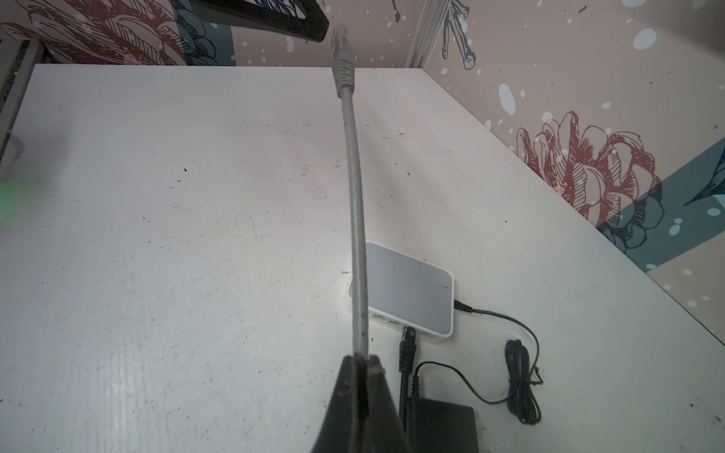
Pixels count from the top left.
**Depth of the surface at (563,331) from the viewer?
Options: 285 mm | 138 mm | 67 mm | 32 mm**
285 mm

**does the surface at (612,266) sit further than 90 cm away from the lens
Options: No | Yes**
No

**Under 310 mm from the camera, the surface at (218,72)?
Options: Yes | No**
No

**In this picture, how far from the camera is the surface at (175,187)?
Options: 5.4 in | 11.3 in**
11.3 in

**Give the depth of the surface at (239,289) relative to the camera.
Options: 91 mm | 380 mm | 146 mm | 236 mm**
236 mm

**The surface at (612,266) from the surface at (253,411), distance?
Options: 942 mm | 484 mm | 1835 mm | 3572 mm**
484 mm

